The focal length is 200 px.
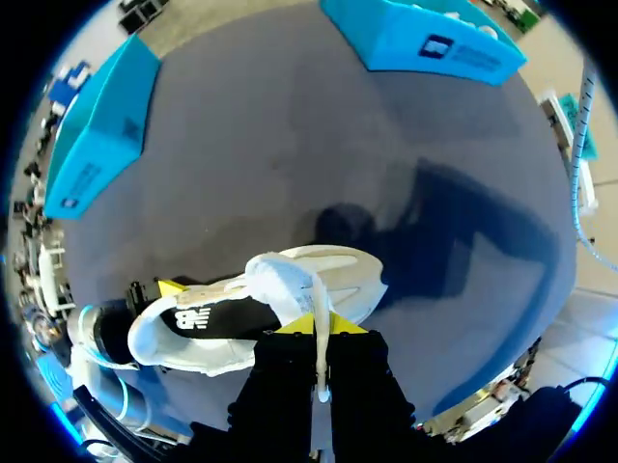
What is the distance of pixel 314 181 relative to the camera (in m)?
0.24

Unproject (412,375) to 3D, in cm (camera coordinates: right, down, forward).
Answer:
(13.9, 21.4, 23.8)

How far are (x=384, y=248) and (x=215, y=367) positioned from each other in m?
0.24

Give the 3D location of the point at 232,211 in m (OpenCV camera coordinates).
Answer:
(-0.113, -0.032, 0.235)

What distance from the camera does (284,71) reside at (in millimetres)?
233

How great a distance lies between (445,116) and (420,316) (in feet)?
1.01

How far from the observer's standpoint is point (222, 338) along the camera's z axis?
20.1 centimetres

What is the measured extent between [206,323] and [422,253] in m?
0.28

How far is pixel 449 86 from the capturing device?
0.24 metres

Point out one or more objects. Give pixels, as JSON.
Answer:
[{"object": "lace", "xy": [321, 367]}]

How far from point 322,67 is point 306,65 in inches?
0.98

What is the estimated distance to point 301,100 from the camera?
234mm

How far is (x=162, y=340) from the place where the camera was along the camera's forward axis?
0.16 m

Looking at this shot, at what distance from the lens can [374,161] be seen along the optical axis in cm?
23.6

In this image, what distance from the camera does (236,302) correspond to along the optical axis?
0.655ft
